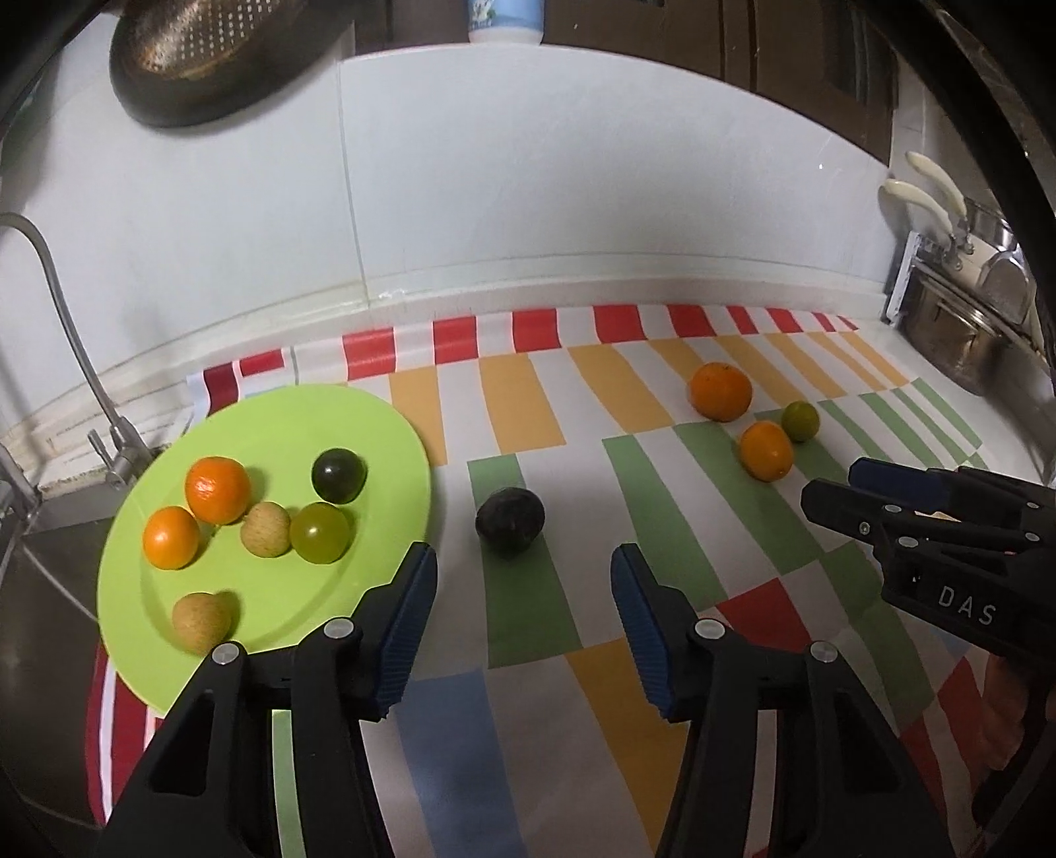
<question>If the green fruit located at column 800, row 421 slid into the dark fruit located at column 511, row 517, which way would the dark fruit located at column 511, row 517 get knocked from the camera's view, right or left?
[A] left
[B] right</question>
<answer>A</answer>
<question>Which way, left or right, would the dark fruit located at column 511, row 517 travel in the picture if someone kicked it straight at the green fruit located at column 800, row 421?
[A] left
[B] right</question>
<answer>B</answer>
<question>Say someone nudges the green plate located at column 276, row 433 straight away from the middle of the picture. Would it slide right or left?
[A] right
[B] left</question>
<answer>B</answer>
